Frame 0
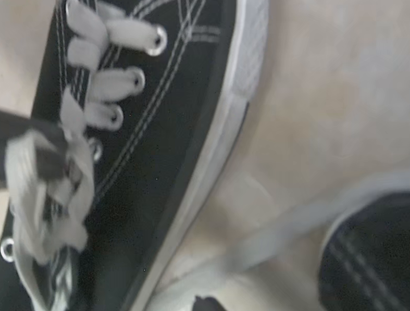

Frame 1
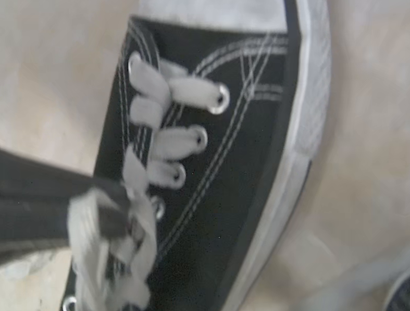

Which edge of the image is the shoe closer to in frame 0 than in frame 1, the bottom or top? top
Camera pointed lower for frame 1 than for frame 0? no
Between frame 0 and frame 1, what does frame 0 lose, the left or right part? left
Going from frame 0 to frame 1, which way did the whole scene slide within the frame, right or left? right
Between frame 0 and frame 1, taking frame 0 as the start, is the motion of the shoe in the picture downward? yes
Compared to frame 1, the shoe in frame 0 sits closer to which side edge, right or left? left
